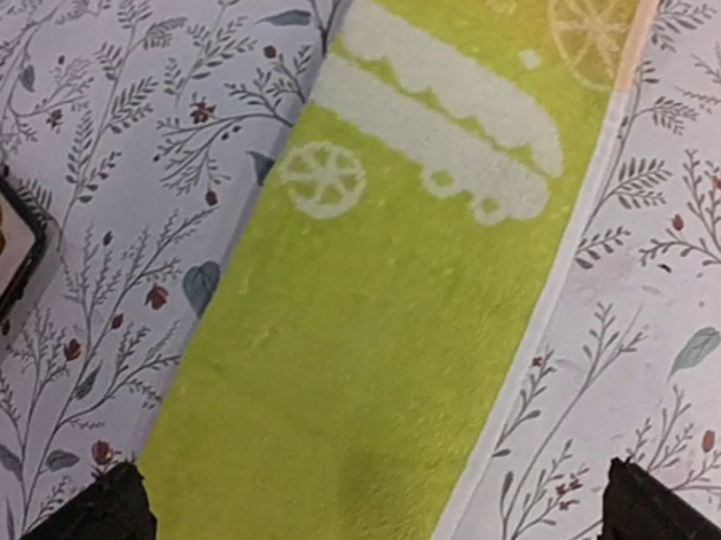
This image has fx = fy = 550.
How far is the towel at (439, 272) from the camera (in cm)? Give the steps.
Actual span ~ 12.1 cm
Edge pixels: (261, 197), (548, 319)
Span in the image = sqrt((548 - 261)**2 + (319 - 197)**2) = 312 px
Distance = focal length * actual span / span in the image = 550 * 12.1 / 312 = 21.3 cm
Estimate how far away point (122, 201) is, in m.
0.259
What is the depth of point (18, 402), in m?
0.231
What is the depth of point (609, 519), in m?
0.088
